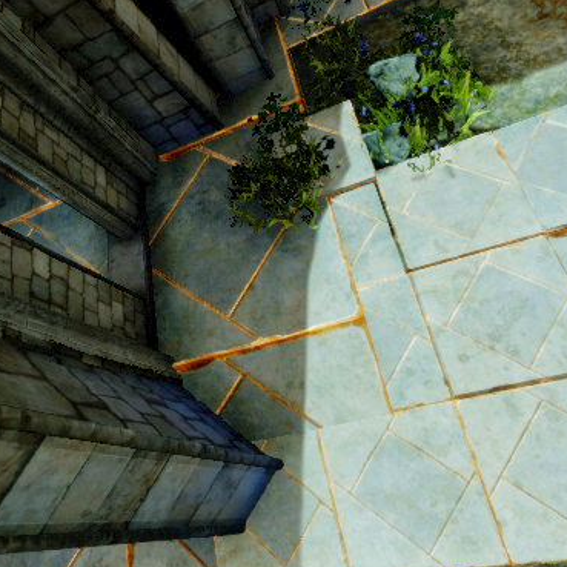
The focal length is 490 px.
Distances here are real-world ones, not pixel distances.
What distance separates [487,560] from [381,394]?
4.35 ft

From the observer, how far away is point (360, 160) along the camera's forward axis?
530 centimetres

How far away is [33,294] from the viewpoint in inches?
147

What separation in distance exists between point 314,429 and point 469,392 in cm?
133

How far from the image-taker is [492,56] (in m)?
5.45

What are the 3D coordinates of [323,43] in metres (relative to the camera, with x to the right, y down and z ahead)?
(0.49, -3.07, 6.13)

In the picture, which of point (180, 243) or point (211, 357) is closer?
point (211, 357)

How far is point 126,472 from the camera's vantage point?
9.56 feet

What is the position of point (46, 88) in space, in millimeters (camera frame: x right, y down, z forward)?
(-2262, -1871, 4280)

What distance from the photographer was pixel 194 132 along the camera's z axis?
6021 millimetres

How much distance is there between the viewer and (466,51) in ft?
18.3

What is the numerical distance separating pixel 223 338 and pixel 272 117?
2.72m

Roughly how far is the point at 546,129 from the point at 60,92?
4.67 meters

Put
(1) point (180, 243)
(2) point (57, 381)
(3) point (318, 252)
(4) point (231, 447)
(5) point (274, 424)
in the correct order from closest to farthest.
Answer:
1. (2) point (57, 381)
2. (4) point (231, 447)
3. (5) point (274, 424)
4. (3) point (318, 252)
5. (1) point (180, 243)

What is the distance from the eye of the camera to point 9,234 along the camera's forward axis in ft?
11.9

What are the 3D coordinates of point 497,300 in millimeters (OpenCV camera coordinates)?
(1770, 111, 4516)

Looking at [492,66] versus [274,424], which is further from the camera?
[492,66]

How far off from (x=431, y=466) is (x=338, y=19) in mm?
5024

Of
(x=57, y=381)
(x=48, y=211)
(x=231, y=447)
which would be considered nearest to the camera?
(x=57, y=381)

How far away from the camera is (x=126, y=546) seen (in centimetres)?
484

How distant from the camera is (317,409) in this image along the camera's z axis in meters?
4.69

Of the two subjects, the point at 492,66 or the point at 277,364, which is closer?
the point at 277,364

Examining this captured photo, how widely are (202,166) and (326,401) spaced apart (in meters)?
3.15
